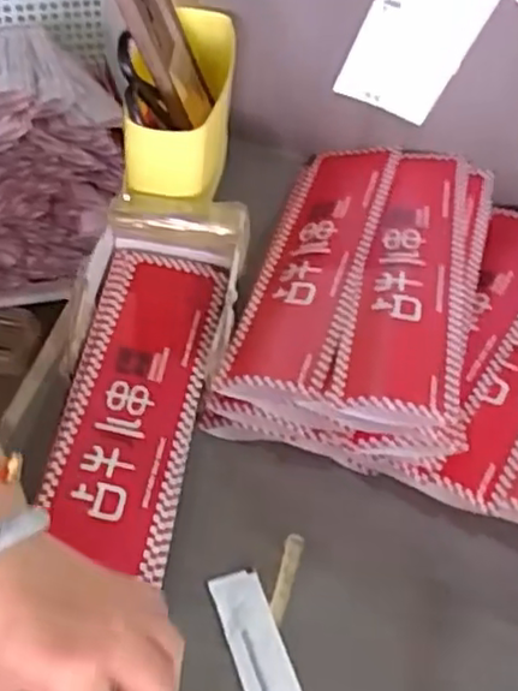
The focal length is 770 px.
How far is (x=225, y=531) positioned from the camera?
488 mm

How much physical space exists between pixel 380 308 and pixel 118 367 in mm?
179

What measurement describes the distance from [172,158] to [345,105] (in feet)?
0.564

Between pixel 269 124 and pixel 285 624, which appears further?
pixel 269 124

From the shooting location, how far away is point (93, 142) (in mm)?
1150

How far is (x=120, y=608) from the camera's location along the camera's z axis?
1.193ft

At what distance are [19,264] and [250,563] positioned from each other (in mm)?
929

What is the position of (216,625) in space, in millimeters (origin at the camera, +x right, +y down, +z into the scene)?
(-26, 162, 457)

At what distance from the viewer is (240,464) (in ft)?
1.687

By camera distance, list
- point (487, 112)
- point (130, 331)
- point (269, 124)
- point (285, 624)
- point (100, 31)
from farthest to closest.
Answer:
point (100, 31), point (269, 124), point (487, 112), point (130, 331), point (285, 624)

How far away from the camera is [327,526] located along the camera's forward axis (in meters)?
0.490

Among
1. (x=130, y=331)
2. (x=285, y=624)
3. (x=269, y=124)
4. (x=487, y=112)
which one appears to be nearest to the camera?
(x=285, y=624)

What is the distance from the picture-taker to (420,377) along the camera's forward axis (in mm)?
470

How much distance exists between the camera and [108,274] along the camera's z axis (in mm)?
552

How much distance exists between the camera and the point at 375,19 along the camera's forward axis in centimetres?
56.1

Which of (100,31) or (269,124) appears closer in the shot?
(269,124)

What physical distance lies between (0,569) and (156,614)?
83 mm

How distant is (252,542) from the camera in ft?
1.587

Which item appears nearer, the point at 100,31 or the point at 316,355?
the point at 316,355

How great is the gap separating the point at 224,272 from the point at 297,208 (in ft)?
0.296

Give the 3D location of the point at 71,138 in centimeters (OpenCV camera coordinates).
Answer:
(-28.8, -31.7, 113.8)

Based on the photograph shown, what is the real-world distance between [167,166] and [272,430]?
206 mm

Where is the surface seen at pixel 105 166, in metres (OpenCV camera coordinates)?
(-0.245, -0.285, 1.185)
